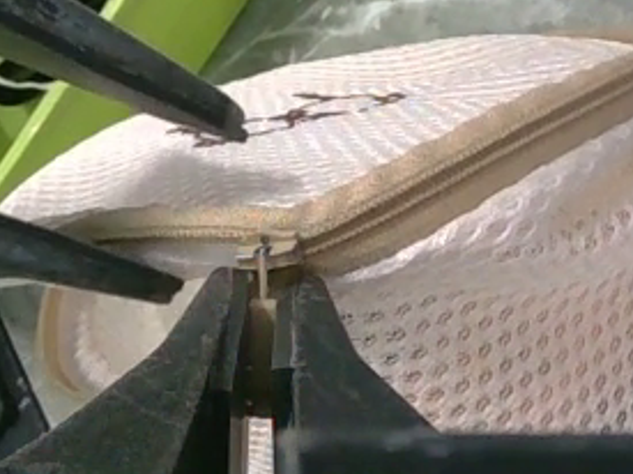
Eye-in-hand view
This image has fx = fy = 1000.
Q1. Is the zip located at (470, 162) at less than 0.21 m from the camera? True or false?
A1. True

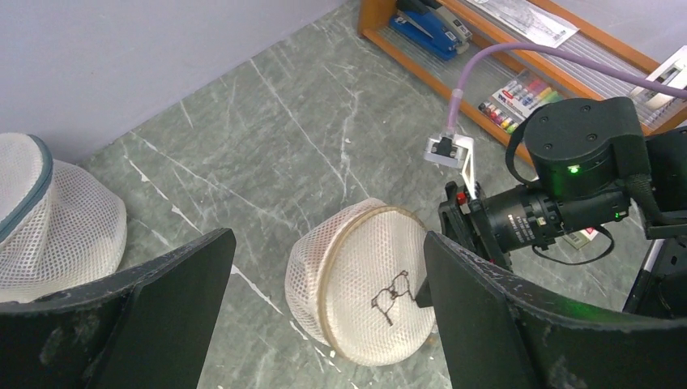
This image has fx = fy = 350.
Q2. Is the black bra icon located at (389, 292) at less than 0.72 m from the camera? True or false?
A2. True

